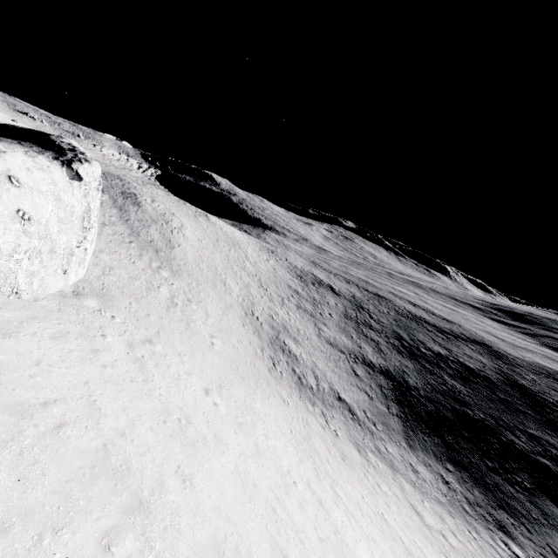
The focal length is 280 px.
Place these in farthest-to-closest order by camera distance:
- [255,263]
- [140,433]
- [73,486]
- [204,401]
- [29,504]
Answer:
[255,263] > [204,401] > [140,433] > [73,486] > [29,504]

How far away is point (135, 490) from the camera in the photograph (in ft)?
26.3

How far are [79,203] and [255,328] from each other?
23138 mm

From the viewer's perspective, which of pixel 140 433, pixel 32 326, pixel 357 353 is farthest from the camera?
pixel 357 353

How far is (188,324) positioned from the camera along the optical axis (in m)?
24.9

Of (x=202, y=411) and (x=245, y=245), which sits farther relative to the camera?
(x=245, y=245)

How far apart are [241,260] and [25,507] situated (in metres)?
47.1

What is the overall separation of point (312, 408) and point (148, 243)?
25.6 m

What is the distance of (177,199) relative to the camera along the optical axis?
57750 mm

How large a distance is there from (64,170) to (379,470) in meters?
33.1

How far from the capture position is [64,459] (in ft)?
24.3

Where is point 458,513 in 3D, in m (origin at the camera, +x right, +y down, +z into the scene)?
(16.31, 21.38, 25.39)

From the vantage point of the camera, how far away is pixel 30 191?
1286 cm

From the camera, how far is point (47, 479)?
6.67 meters

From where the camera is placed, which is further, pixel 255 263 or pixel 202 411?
pixel 255 263

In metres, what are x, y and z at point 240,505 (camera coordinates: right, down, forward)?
(-1.46, 8.51, 10.50)

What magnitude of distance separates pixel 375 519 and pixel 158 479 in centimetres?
1639

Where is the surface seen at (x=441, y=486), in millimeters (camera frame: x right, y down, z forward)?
(16492, 21002, 28297)

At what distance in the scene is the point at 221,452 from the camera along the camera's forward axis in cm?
1298

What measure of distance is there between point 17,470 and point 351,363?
134ft

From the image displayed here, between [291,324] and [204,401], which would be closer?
[204,401]

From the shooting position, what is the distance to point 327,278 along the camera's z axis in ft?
260

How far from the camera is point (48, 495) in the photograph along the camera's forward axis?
6359 mm
